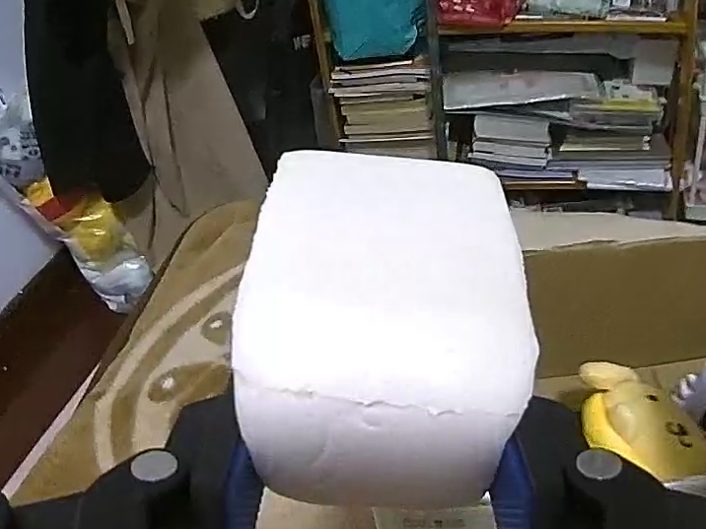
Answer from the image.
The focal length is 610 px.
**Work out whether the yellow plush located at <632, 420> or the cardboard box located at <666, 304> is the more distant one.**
The cardboard box.

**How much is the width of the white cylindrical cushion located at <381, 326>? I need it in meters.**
0.045 m.

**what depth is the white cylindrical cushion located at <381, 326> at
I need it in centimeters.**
8.4 cm.

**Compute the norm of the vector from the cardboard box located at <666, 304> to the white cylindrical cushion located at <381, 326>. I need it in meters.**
0.307 m.

